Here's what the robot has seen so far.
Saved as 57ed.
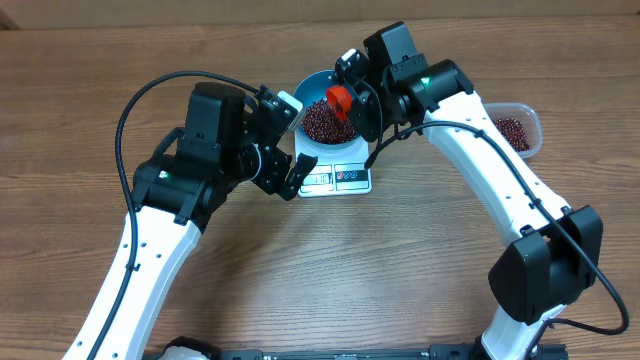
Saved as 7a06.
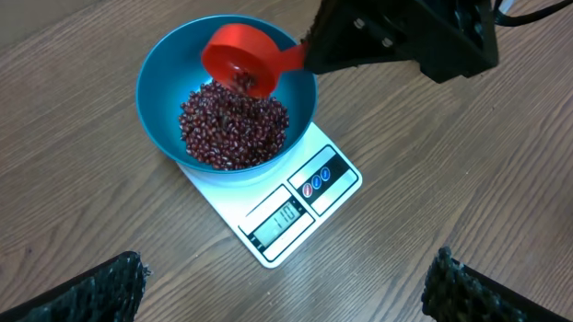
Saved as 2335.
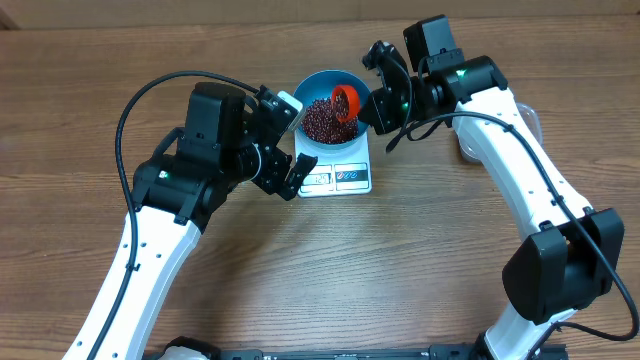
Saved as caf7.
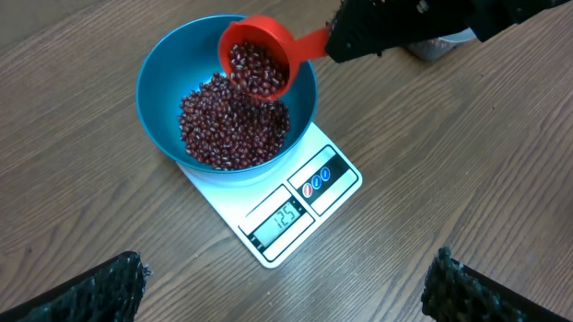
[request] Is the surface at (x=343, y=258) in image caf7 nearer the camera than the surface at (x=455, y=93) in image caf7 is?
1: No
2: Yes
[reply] 2: Yes
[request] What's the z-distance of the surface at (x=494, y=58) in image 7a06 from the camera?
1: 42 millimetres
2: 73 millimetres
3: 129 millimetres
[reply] 3: 129 millimetres
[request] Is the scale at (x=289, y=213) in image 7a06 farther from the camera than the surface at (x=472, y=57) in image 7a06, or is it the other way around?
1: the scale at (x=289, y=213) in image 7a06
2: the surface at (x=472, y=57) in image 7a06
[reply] 1: the scale at (x=289, y=213) in image 7a06
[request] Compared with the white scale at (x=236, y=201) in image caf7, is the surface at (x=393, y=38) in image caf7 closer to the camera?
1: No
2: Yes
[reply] 2: Yes
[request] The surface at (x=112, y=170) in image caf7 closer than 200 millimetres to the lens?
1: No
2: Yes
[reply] 1: No
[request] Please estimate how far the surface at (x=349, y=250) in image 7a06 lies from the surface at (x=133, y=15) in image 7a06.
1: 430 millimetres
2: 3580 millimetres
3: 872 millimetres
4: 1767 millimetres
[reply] 1: 430 millimetres
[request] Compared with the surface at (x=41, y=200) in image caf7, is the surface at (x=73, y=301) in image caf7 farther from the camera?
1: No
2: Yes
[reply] 1: No
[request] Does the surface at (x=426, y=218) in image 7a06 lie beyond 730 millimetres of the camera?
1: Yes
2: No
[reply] 2: No
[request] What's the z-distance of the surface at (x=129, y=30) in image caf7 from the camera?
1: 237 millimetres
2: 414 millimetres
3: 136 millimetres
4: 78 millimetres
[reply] 2: 414 millimetres
